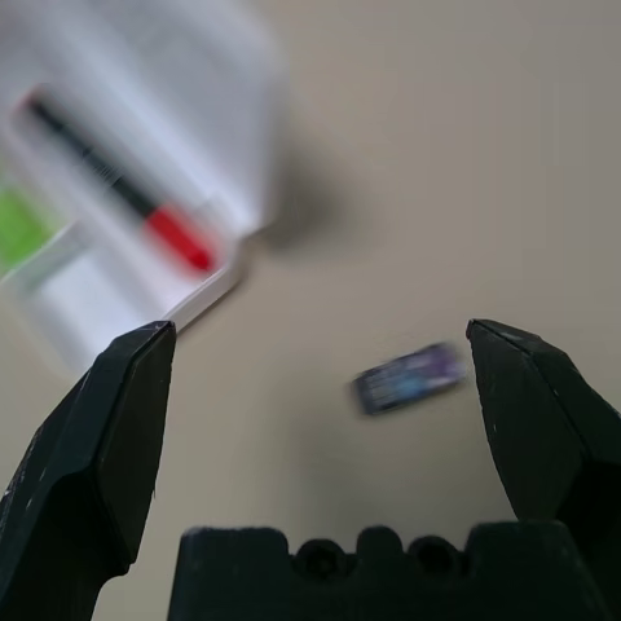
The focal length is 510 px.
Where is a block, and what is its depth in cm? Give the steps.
Location: (406, 378)
Edges: (400, 357), (418, 402)
Size in pixels = sqrt((418 - 400)**2 + (402 - 357)**2) = 48 px
Physical size ~ 1.8 cm
Depth = focal length * physical size / size in pixels = 510 * 1.8 / 48 = 19.1 cm
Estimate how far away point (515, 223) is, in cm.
22.1
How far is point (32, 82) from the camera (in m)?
0.261
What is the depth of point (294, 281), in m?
0.221
